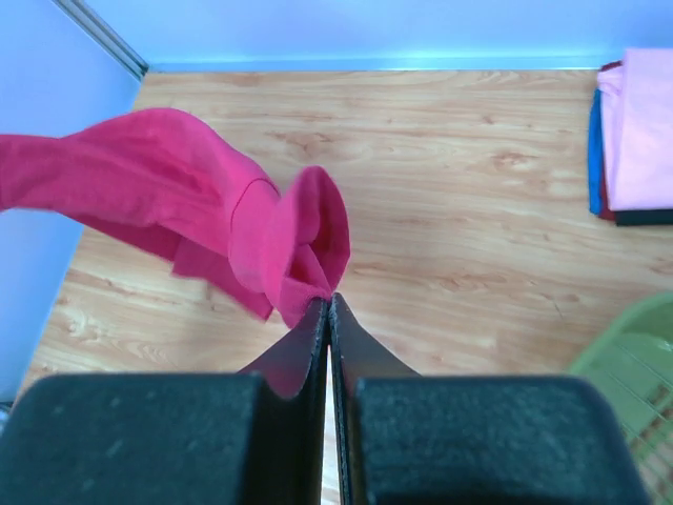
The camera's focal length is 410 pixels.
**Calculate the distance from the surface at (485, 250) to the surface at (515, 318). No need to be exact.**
95 millimetres.

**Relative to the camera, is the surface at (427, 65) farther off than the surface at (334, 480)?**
Yep.

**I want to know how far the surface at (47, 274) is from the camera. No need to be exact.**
786 millimetres.

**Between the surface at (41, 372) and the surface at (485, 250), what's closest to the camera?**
The surface at (485, 250).

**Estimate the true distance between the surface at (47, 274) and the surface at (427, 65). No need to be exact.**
800 millimetres.

